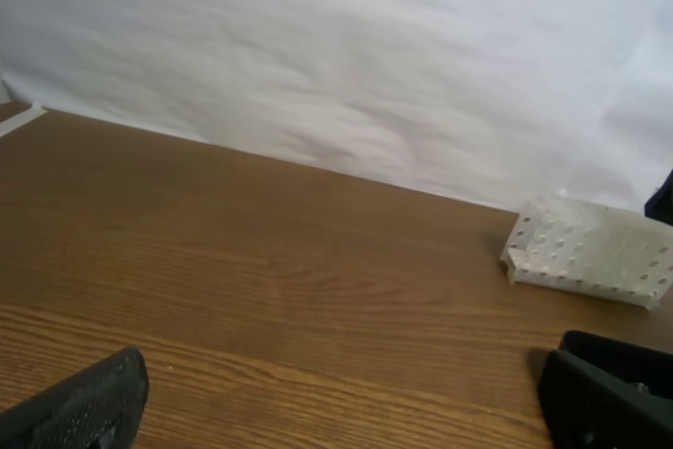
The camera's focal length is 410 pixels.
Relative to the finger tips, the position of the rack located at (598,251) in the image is higher.
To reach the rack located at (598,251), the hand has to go right.
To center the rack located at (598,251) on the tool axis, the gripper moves 26 centimeters right and 15 centimeters down.
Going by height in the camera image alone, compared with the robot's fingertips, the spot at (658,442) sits lower.
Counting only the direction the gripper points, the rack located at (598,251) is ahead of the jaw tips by 33 centimeters.
